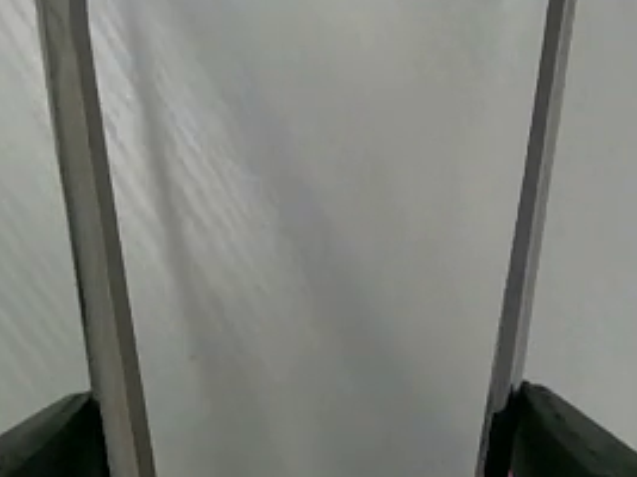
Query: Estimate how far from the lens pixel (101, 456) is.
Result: Approximately 14.4 centimeters.
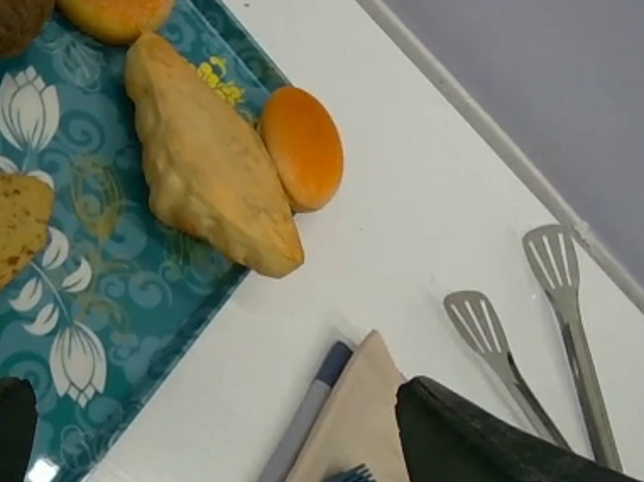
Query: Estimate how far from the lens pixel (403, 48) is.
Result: Approximately 58.1 centimeters.
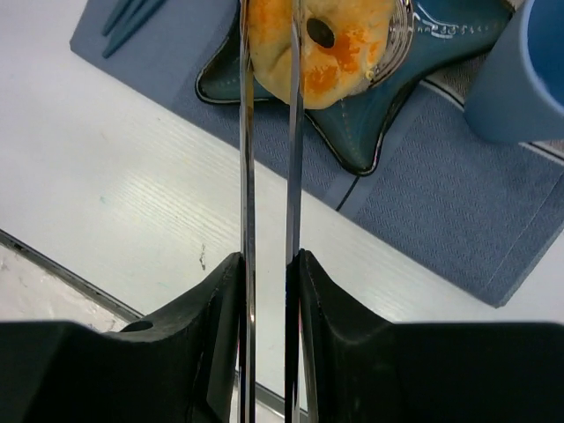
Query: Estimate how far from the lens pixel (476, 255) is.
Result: Approximately 26.5 centimeters.
